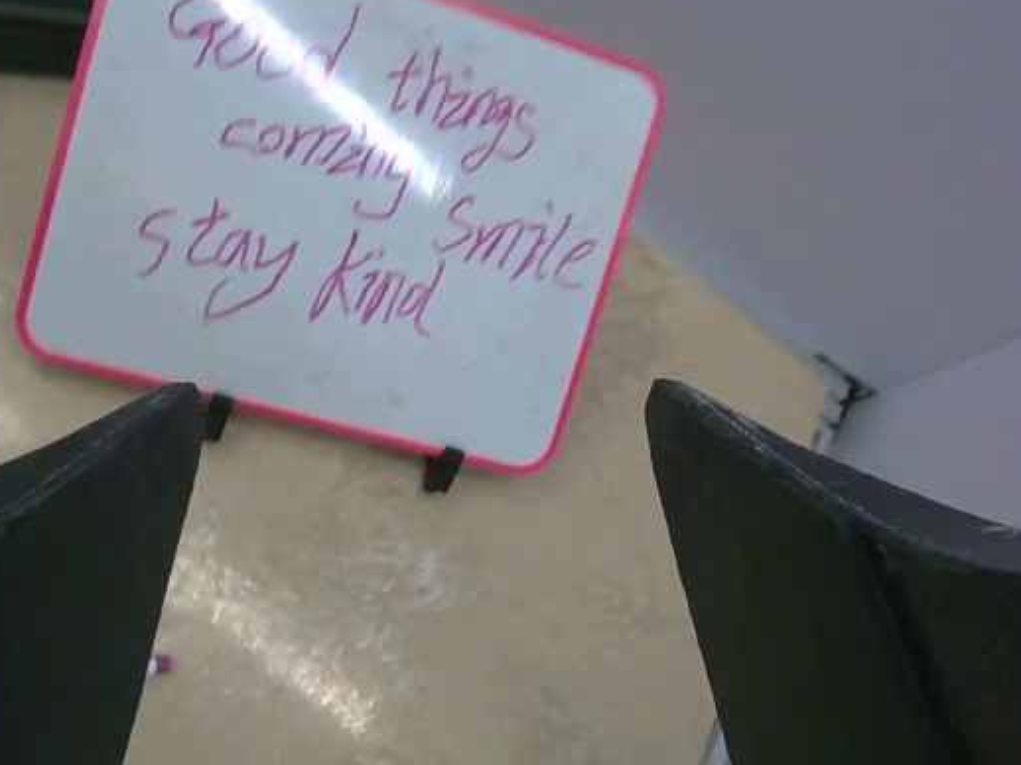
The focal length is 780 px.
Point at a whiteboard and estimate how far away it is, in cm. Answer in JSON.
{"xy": [341, 192], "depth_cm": 47.7}
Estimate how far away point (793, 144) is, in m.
0.597
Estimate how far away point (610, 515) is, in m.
0.564
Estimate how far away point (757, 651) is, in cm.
9.5
